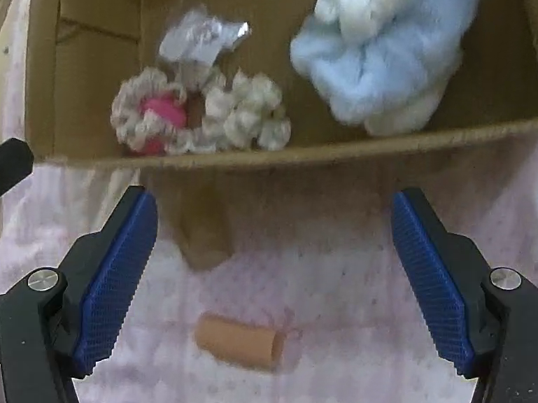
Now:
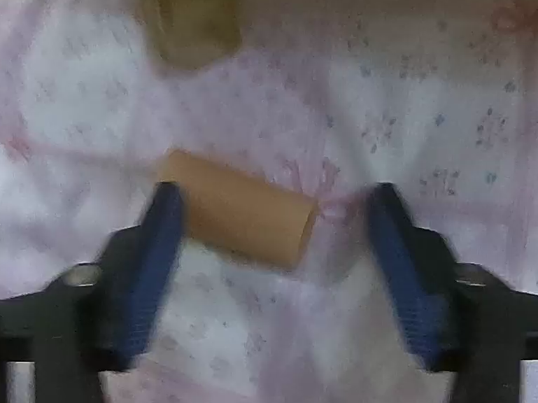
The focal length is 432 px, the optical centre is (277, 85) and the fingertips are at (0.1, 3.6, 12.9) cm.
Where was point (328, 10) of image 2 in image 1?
[276, 222]
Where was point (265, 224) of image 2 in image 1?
[253, 345]
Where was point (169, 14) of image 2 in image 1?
[189, 239]
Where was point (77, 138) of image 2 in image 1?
[149, 314]
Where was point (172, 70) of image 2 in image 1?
[197, 269]
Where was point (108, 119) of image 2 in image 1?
[166, 301]
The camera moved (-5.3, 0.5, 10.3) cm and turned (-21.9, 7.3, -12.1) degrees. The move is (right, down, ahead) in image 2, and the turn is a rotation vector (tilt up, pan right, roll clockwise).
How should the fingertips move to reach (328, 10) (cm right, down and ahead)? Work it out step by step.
Same point in image 1: (276, 222)
Lens distortion: small
With the camera's turn undone = (276, 222) rotated by (21.9, -7.3, 12.1) degrees = (211, 45)
Parallax in x = 211 - 328 = -117 px
Pixels from centre = 211 - 277 = -66 px
Depth = (focal length * move right - pixels from centre * move ahead) / parallax = (432 * (-5.3) - (-66) * 10.3) / (-117) = (-2289.6 - (-679.8)) / (-117) = -1609.8 / (-117) = 13.8 cm
Right of the camera = (x - centre x) * depth / focal length = (328 - 277) * 13.8 / 432 = 1.6 cm
Down from the camera = (y - centre y) * depth / focal length = (10 - 85) * 13.8 / 432 = -2.4 cm
From the fingertips = (right, down, depth) - fingertips = (1.6, -2.4, 13.8) - (0.1, 3.6, 12.9) = (1.5, -6.0, 0.9) cm
Between the fingers? no
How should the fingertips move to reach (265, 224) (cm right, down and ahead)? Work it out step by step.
Same point in image 1: (253, 345)
Lens distortion: too large to triangulate
Depth by eye ≈ 11.4 cm
Right of the camera = (x - centre x) * depth / focal length = (265 - 277) * 11.4 / 432 = -0.3 cm
Down from the camera = (y - centre y) * depth / focal length = (224 - 85) * 11.4 / 432 = 3.7 cm
From the fingertips = (right, down, depth) - fingertips = (-0.3, 3.7, 11.4) - (0.1, 3.6, 12.9) = (-0.4, 0.1, -1.5) cm
Between the fingers? yes
